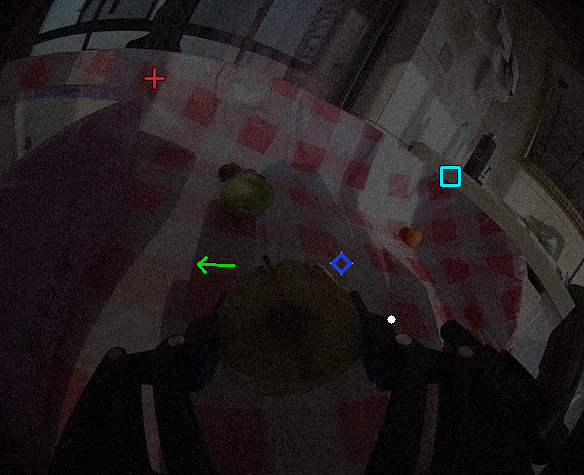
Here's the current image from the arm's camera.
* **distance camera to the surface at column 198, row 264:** 0.18 m.
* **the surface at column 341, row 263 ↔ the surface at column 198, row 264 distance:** 0.17 m.
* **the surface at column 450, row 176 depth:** 0.53 m.
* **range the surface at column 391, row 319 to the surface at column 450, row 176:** 0.55 m.
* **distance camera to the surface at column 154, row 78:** 0.24 m.
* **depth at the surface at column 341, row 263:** 0.28 m.
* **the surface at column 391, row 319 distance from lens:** 0.23 m.
